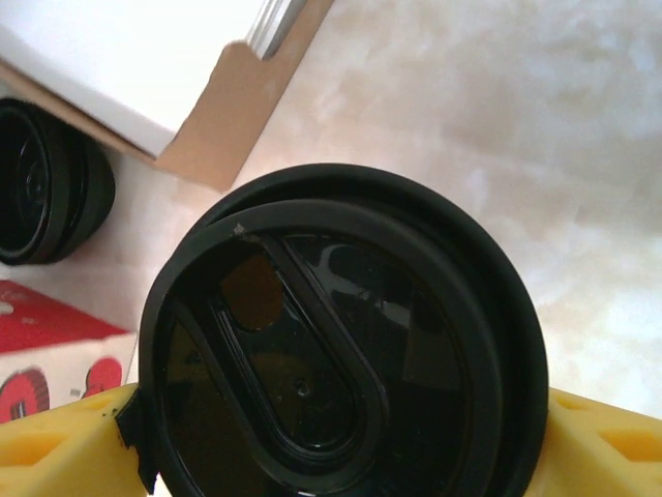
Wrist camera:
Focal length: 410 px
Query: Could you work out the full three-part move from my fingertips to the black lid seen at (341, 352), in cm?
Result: right 0.1, up 2.5, back 1.1
